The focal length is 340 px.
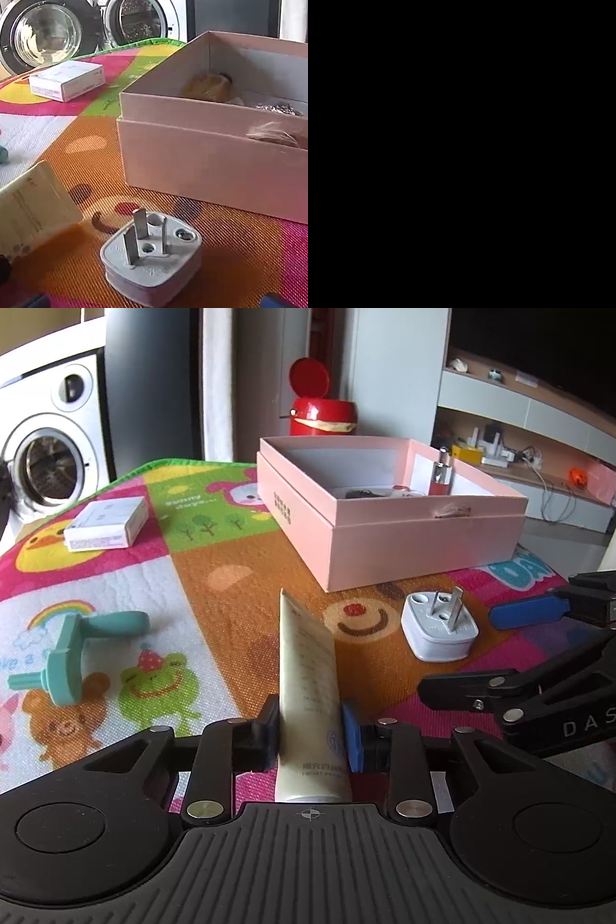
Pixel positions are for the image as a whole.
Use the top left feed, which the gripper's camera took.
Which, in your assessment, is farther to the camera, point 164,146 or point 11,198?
point 164,146

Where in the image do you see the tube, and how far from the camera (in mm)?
(15, 217), 181 mm

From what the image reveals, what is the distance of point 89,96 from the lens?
0.39 m

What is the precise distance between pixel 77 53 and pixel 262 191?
1577mm

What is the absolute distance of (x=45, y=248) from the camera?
192mm

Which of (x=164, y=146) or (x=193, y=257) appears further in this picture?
(x=164, y=146)

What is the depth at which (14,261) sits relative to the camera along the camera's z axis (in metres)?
0.18

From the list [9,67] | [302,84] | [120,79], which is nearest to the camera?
[302,84]

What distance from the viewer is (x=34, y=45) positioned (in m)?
1.58

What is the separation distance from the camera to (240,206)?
0.21 metres

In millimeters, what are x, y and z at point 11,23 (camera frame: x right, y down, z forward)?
(-656, -641, 1446)

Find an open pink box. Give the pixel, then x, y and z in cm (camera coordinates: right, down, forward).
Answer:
(279, 175), at (7.0, 1.1, 18.4)

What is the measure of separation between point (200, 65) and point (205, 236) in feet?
0.66

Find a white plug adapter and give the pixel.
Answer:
[152, 258]

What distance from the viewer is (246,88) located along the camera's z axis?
36.1cm

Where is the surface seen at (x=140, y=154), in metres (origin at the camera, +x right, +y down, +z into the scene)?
(-0.009, 0.001, 0.218)

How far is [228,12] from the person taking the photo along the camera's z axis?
1.21 m

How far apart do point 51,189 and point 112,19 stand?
61.54 inches

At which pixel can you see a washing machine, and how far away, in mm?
(135,9), 1539 mm

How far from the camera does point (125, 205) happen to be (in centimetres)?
22.1

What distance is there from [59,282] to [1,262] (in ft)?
0.11
